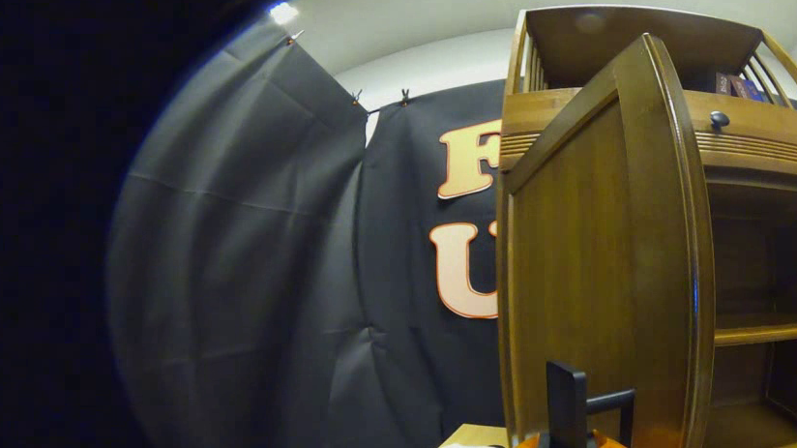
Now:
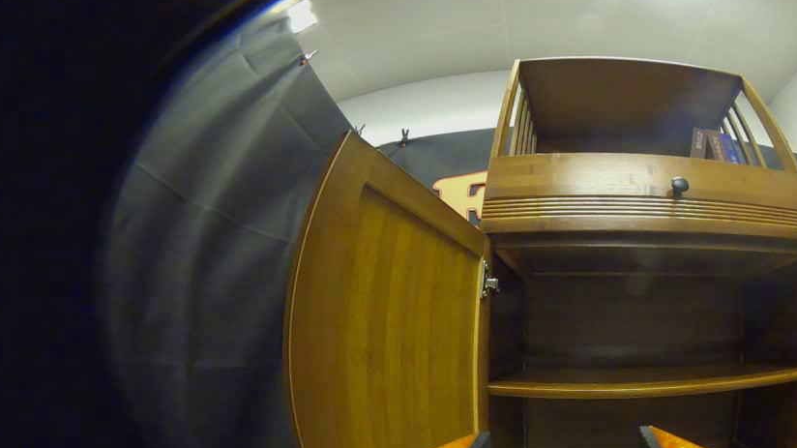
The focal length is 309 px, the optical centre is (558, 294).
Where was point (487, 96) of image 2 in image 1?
[489, 53]
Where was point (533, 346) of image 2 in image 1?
hidden
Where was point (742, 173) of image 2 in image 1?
[779, 114]
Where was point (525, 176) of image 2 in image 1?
[546, 110]
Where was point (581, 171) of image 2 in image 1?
hidden
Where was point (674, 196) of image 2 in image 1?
[714, 131]
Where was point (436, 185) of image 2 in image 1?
[443, 138]
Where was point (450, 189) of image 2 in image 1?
[458, 140]
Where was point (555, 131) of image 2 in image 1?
[567, 78]
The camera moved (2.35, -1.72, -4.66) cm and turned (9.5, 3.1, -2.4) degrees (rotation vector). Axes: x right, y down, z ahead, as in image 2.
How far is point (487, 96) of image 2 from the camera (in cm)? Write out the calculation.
Same point in image 1: (489, 53)
Lens distortion: too large to triangulate
Estimated depth ~ 179.4 cm
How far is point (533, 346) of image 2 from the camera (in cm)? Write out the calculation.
Same point in image 1: hidden, so can't triangulate
Estimated depth ~ 75.8 cm
